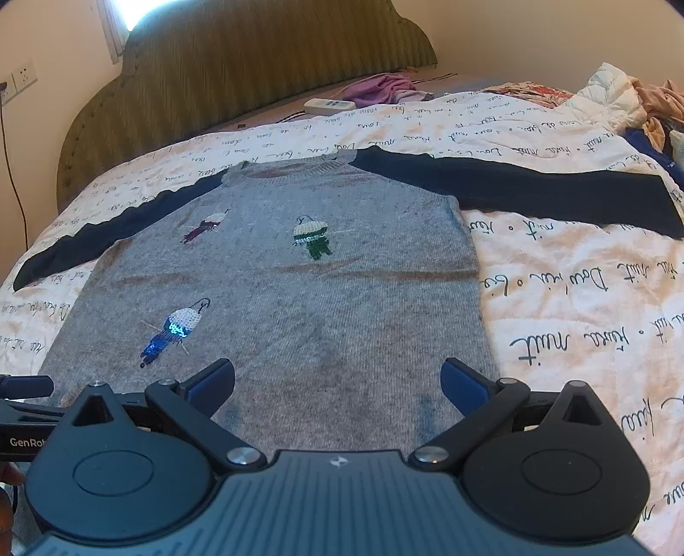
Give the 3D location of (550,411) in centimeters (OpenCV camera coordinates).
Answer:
(5.6, 3.3, 6.6)

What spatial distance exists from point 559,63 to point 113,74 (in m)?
2.01

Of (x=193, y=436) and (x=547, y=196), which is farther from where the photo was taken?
(x=547, y=196)

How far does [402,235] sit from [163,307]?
0.23 m

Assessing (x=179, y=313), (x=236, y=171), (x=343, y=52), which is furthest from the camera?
(x=343, y=52)

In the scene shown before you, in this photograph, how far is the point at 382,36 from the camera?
1284 millimetres

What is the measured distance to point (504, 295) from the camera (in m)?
0.21

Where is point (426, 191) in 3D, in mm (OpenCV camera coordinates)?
(93, -101, 320)

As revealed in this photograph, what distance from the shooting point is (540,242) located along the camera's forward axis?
0.24 metres

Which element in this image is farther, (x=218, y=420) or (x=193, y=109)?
(x=193, y=109)

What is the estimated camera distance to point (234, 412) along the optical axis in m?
0.18

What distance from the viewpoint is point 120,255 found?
347 mm

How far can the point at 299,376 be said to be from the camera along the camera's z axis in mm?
192

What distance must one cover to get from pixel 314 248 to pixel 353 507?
0.834ft

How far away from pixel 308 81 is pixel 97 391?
1.42 m

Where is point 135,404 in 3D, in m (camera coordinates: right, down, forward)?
(-0.060, 0.035, 0.076)

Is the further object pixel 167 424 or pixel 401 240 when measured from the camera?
pixel 401 240

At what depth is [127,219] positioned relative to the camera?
16.63 inches

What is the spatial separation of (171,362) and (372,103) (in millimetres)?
868

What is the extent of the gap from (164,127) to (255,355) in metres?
1.04

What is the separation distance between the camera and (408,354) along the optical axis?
0.19 m

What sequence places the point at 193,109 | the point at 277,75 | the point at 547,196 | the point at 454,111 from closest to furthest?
the point at 547,196
the point at 454,111
the point at 193,109
the point at 277,75

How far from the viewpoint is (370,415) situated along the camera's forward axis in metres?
0.17
